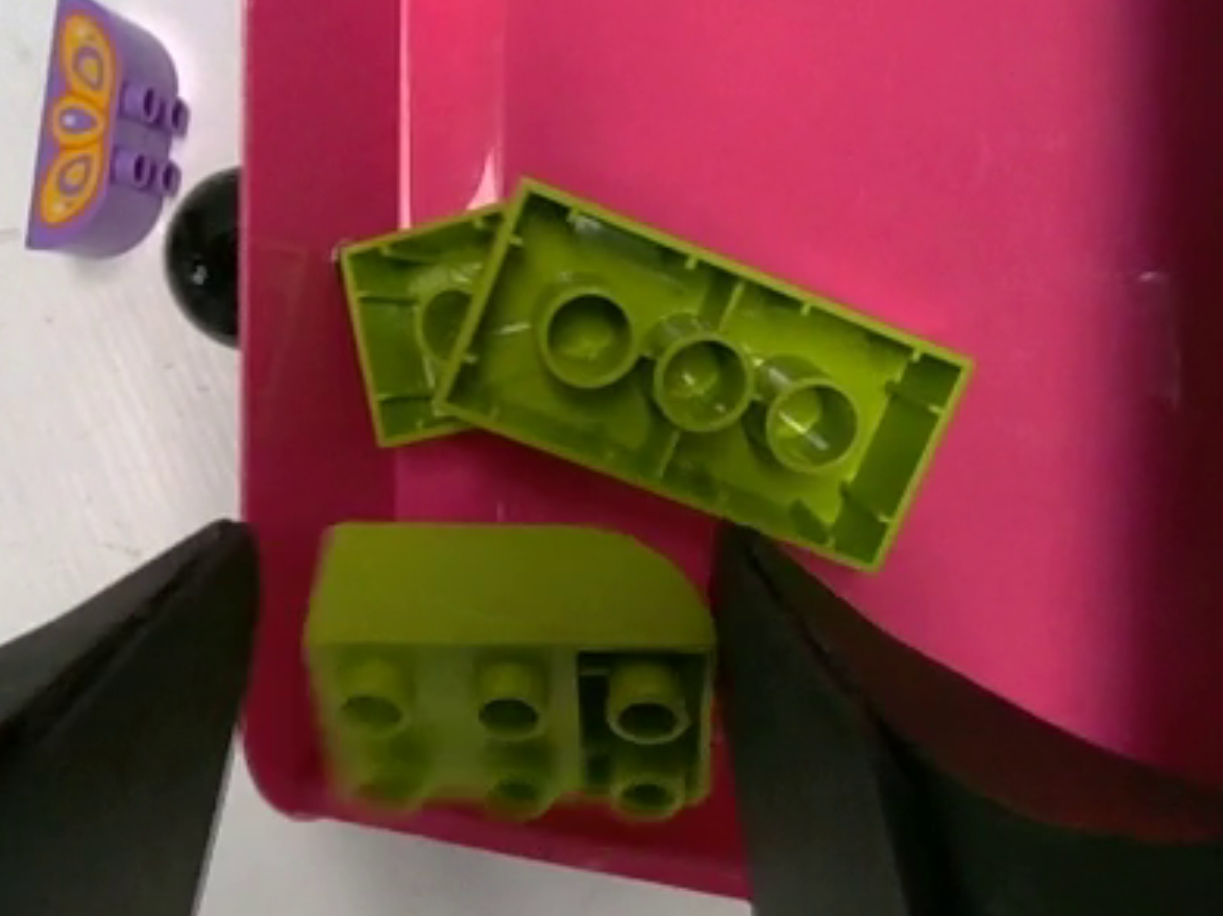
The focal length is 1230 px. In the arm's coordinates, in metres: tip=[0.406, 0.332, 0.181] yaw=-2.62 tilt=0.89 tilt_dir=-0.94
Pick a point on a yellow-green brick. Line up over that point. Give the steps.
Yellow-green brick: pixel (511, 673)
Going straight down, the gripper lands at: (484, 551)
Offset right in the picture ~ 0.005 m
Offset up in the picture ~ -0.011 m
Picture right, in the arm's axes = (cos(yaw), sin(yaw)) = (cos(-2.62), sin(-2.62)) = (-0.867, -0.498)
Picture up, in the arm's axes = (-sin(yaw), cos(yaw)) = (0.498, -0.867)
Move = offset right * picture right + offset up * picture up = 0.005 * (-0.867, -0.498) + (-0.011) * (0.498, -0.867) = (-0.010, 0.007) m
Target = tip + move = (0.406, 0.332) + (-0.010, 0.007) = (0.396, 0.339) m
Distance to move = sqrt((-0.010)**2 + 0.007**2) = 0.012 m
Lined up to begin with (within 0.02 m)? 0.012 < 0.02, so yes
